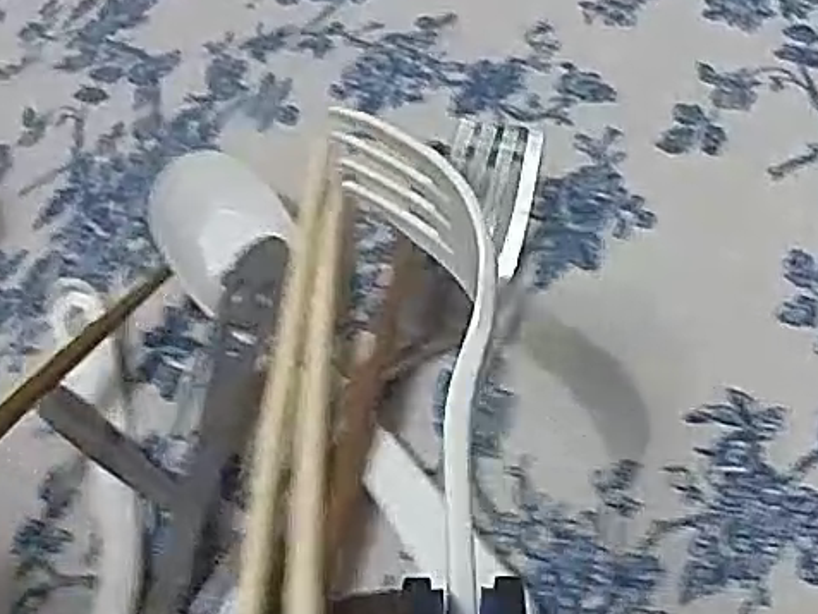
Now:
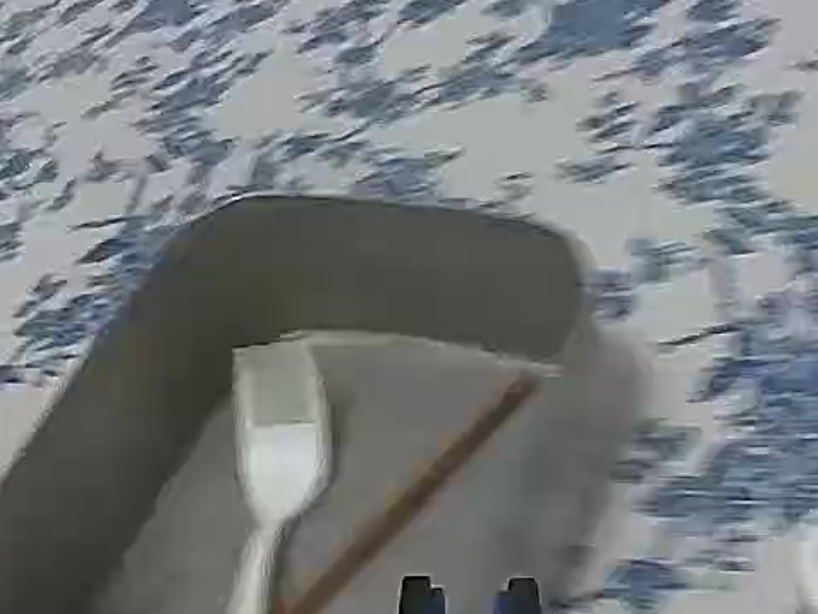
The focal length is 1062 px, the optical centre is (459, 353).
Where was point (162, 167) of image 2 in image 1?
out of view
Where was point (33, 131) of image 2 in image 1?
out of view
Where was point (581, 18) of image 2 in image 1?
out of view
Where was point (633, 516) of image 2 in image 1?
out of view
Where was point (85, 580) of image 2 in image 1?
out of view
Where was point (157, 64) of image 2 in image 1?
out of view
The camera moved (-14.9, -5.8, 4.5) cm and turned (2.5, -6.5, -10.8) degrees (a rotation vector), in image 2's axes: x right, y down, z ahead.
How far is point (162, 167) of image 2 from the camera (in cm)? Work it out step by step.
Same point in image 1: out of view, so can't triangulate
Depth by eye ≈ 40.9 cm
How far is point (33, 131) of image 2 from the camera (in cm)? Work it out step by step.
Same point in image 1: out of view, so can't triangulate
Depth by eye ≈ 45.5 cm
